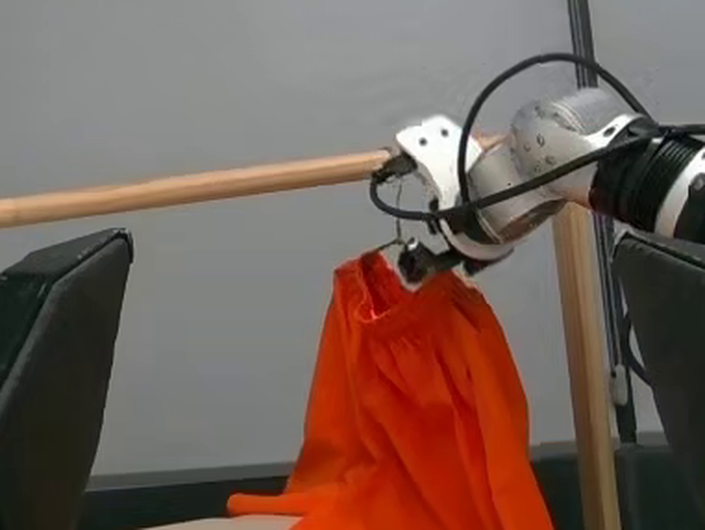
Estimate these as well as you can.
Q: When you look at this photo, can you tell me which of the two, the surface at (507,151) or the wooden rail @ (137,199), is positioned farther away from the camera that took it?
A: The wooden rail @ (137,199).
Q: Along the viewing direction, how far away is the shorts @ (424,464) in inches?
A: About 22.9 in.
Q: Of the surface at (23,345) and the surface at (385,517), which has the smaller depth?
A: The surface at (23,345).
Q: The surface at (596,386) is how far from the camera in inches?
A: About 24.3 in.
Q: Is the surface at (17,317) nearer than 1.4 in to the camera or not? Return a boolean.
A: False
